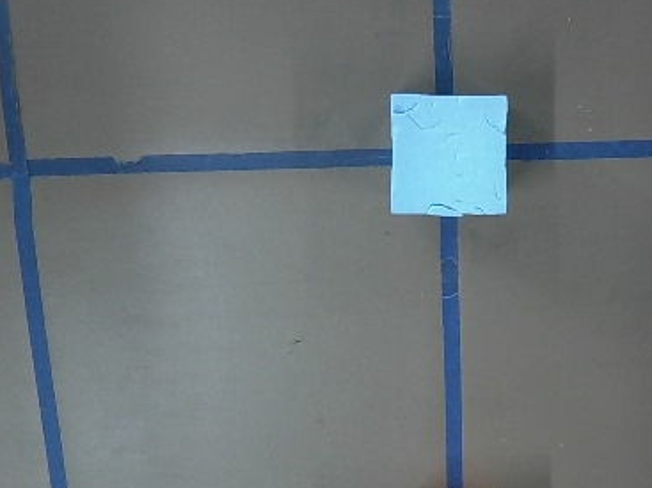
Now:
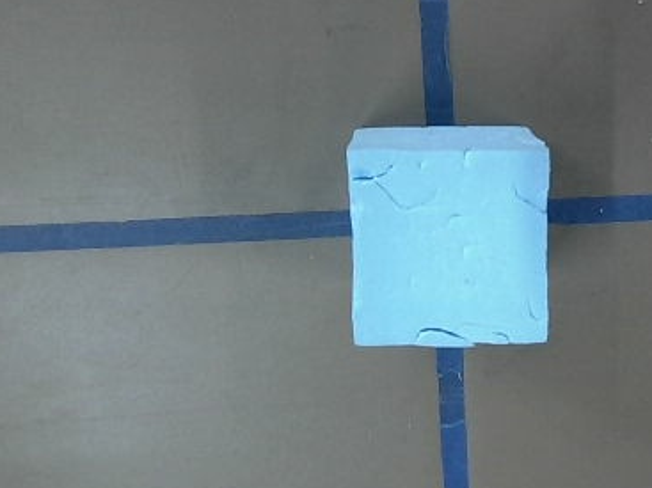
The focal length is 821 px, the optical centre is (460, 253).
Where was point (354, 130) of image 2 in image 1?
[391, 95]
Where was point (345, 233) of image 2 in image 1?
[384, 162]
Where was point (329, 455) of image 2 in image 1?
[368, 315]
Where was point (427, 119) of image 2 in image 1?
[436, 90]
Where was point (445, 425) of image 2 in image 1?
[445, 296]
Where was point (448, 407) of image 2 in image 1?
[447, 283]
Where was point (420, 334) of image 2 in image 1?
[430, 207]
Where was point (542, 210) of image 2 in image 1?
[502, 133]
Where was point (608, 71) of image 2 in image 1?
[550, 62]
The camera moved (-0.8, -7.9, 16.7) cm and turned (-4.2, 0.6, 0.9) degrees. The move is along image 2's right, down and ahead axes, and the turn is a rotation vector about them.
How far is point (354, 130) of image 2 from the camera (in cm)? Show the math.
Same point in image 1: (391, 95)
Lens distortion: small
Corrected for the turn = (391, 95) rotated by (4.2, -0.6, -0.9) degrees = (378, 33)
Shift in y = 33 - 130 = -97 px
Pixels from centre = 33 - 253 = -220 px
Depth = (focal length * move down - pixels from centre * move ahead) / shift = (821 * (-7.9) - (-220) * 16.7) / (-97) = (-6485.9 - (-3674)) / (-97) = -2811.9 / (-97) = 29.0 cm
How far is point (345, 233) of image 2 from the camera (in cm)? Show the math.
Same point in image 1: (384, 162)
Lens distortion: small
Corrected for the turn = (384, 162) rotated by (4.2, -0.6, -0.9) degrees = (373, 102)
Shift in y = 102 - 233 = -131 px
Pixels from centre = 102 - 253 = -151 px
Depth = (focal length * move down - pixels from centre * move ahead) / shift = (821 * (-7.9) - (-151) * 16.7) / (-131) = (-6485.9 - (-2521.7)) / (-131) = -3964.2 / (-131) = 30.3 cm
